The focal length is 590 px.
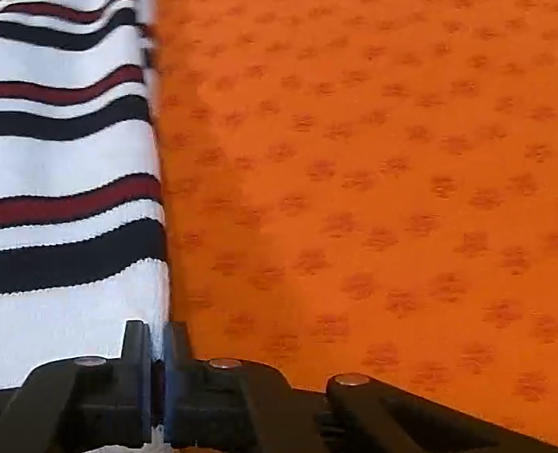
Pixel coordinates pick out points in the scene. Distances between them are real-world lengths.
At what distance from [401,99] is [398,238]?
0.074 meters

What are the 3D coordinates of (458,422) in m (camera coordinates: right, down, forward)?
(0.027, 0.028, 0.079)

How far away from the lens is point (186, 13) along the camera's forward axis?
33.6 cm

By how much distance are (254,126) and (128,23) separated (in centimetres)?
10.0

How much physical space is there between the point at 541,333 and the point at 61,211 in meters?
0.188

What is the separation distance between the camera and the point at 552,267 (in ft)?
0.655

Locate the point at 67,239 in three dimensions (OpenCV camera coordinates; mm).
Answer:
(-81, 5, 215)

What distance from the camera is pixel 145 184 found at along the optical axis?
0.754 feet

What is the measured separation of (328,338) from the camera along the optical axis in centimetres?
20.4

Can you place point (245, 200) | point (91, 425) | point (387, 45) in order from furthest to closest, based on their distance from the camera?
point (387, 45) > point (245, 200) > point (91, 425)

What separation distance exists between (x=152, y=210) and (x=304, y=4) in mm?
166

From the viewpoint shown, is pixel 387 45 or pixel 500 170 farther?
pixel 387 45

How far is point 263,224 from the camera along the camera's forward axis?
0.779ft

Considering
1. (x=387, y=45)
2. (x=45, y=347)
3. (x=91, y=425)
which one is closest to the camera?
(x=91, y=425)

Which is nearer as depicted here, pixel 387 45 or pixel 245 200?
pixel 245 200

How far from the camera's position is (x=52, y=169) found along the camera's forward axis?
0.784 feet

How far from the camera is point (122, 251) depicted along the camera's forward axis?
20.9cm

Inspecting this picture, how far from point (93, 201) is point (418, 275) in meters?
0.129

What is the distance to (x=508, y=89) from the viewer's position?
0.250 meters

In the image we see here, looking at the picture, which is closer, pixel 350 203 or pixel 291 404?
pixel 291 404

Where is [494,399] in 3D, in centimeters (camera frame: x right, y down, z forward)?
(7.3, 5.6, 17.9)

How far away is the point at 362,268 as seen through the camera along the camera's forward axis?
0.217 meters

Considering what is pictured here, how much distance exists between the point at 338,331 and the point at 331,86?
124 mm
